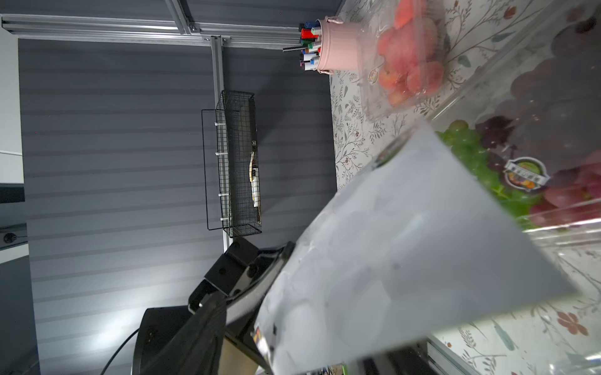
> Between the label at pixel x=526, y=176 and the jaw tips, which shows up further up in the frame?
The label at pixel x=526, y=176 is further up in the frame.
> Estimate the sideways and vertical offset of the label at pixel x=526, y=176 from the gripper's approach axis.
Move the gripper 16.1 centimetres to the right and 2.8 centimetres up.
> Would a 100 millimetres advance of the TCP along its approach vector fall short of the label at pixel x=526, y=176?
No.
